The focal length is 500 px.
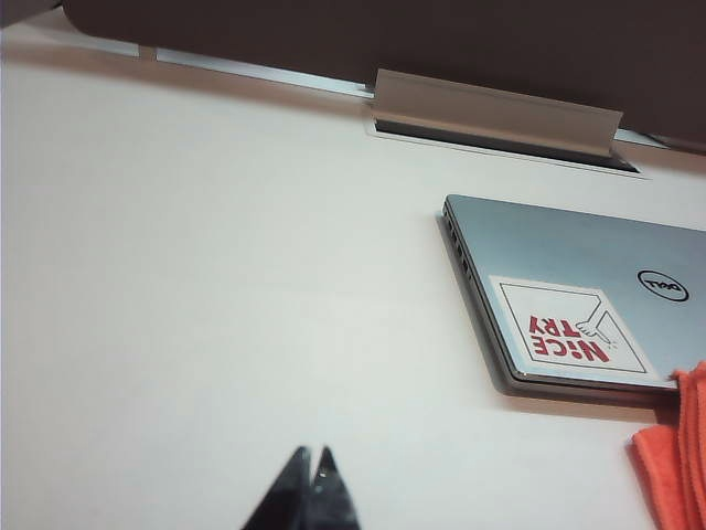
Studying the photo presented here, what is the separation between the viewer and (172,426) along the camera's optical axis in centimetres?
24.7

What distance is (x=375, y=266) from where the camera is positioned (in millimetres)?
393

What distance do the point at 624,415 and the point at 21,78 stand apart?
686mm

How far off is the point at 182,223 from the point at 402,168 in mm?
267

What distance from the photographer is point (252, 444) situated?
0.247m

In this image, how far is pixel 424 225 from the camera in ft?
1.523

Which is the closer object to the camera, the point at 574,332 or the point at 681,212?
the point at 574,332

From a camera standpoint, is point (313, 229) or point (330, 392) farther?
point (313, 229)

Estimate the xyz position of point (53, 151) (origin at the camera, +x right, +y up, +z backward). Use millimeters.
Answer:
(-277, 103, -451)

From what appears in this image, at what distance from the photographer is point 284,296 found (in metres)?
0.344

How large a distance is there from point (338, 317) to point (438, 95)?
1.628 ft

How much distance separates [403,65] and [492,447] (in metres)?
0.597

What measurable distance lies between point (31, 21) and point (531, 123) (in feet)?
2.566

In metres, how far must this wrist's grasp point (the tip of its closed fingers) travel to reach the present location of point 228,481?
0.156

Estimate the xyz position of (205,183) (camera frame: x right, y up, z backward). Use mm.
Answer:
(-142, 74, -453)

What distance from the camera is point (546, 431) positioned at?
0.287m

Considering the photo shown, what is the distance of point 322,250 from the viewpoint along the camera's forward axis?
0.400 meters

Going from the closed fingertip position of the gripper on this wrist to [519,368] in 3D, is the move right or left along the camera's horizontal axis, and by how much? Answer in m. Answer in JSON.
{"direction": "right", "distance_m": 0.103}

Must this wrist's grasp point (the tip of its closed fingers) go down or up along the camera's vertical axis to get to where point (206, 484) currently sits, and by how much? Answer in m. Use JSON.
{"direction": "down", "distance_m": 0.060}

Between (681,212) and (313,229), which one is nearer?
(313,229)

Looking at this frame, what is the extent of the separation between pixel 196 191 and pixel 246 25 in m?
0.359

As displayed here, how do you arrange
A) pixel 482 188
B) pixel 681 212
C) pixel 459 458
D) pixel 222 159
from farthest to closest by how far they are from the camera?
pixel 681 212 → pixel 482 188 → pixel 222 159 → pixel 459 458

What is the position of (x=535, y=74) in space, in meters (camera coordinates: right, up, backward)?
(0.255, 0.282, -0.741)

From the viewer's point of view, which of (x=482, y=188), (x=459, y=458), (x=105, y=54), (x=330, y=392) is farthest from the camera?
(x=105, y=54)

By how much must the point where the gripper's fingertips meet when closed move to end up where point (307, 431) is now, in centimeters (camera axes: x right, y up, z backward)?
(-1.9, -4.7, -16.4)

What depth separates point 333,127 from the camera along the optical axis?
24.98 inches

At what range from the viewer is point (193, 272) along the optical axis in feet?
1.141
